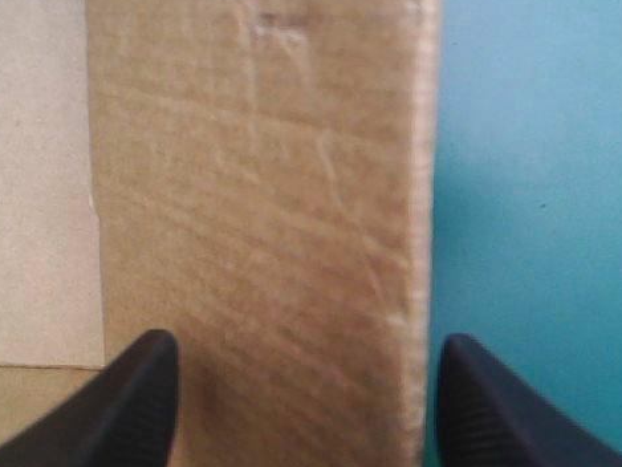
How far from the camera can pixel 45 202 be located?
0.648 feet

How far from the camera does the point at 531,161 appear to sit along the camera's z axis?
18.7 cm

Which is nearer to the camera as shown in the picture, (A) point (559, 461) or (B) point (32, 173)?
(A) point (559, 461)

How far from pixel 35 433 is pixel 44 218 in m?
0.127

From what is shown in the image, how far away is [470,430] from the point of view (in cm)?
10.1

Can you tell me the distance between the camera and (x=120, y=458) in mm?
88

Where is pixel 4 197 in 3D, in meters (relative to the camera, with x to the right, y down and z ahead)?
(-0.093, -0.011, 0.198)

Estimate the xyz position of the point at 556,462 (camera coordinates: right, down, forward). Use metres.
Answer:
(0.029, 0.027, 0.080)

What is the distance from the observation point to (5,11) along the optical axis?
18.5cm

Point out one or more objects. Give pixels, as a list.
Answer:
- brown wall (260,185)

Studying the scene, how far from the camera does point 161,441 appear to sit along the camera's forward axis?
0.108 m

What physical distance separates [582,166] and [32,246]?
0.539ft

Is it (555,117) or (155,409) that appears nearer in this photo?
(155,409)

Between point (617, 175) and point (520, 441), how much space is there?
0.125m

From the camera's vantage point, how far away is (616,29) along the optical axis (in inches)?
6.99

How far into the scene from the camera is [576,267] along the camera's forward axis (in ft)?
0.632

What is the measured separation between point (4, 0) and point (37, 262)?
0.077 meters

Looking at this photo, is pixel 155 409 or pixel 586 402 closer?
pixel 155 409
